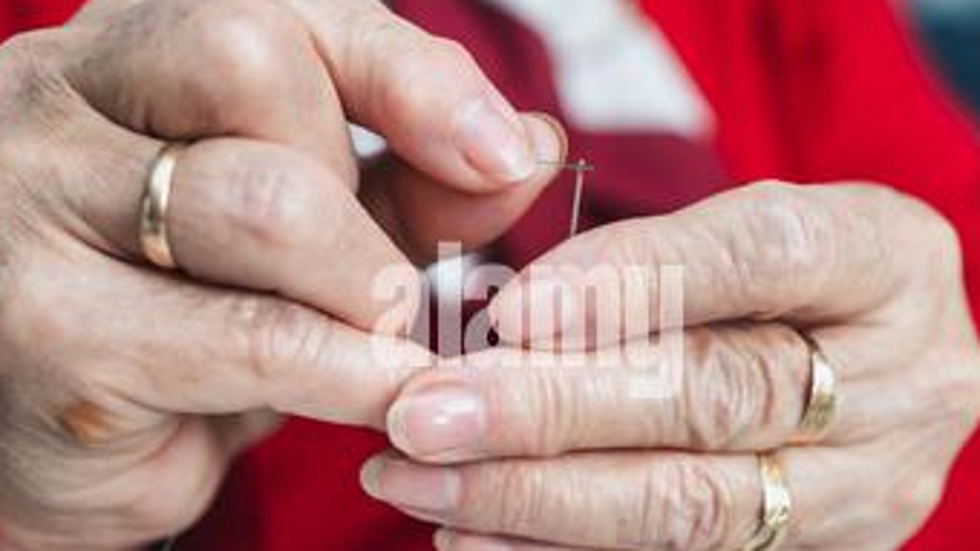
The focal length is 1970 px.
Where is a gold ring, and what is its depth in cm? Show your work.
Pixel: (159, 209)
Edge pixels: (154, 263), (165, 145)
Apparent size = √((165 − 154)² + (263 − 145)²) = 119 px
Physical size ≈ 1.9 cm
Distance from the camera = focal length × physical size / apparent size = 1970 × 1.9 / 119 = 31.5 cm
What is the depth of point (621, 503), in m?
0.36
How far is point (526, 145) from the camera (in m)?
0.33
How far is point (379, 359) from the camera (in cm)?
32.8
